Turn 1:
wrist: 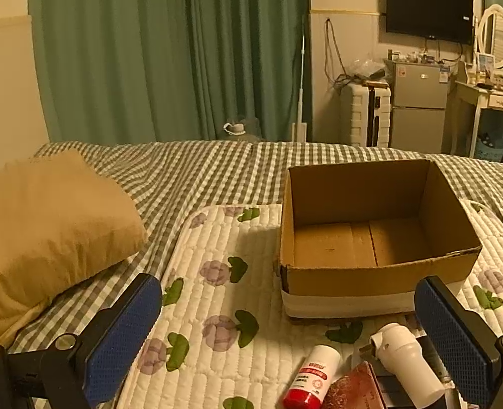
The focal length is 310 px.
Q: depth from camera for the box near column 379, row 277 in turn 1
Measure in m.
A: That's 0.275 meters.
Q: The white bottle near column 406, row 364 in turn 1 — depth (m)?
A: The camera is 0.238 meters from the white bottle near column 406, row 364 in turn 1.
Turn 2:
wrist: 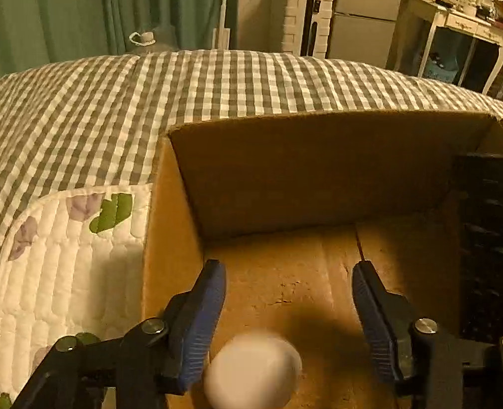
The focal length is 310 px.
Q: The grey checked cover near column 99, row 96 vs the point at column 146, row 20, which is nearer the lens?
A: Looks like the grey checked cover near column 99, row 96.
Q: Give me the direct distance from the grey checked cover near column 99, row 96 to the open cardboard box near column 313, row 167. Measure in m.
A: roughly 0.288 meters
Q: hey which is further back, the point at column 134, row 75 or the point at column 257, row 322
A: The point at column 134, row 75 is the farther one.
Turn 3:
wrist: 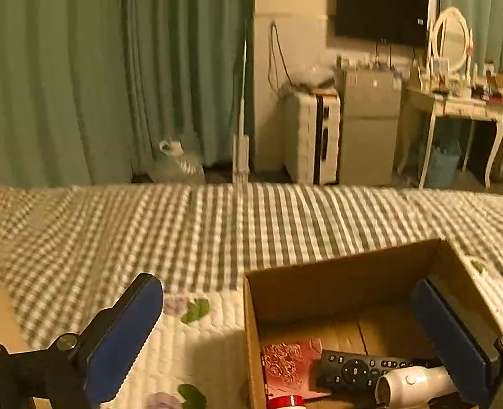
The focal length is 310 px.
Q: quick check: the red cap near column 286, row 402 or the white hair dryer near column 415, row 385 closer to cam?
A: The white hair dryer is the nearer one.
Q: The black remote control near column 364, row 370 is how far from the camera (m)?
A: Close to 0.266 meters.
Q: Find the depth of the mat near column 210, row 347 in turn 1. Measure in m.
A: Roughly 0.316 meters.
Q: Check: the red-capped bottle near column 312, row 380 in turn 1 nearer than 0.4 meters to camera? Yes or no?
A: Yes
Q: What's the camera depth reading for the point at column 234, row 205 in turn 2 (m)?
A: It's about 0.196 meters away.
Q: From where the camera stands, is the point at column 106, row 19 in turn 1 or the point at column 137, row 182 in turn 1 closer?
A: The point at column 137, row 182 in turn 1 is closest.
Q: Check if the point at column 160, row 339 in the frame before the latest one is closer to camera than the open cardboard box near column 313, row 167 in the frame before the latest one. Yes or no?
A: Yes
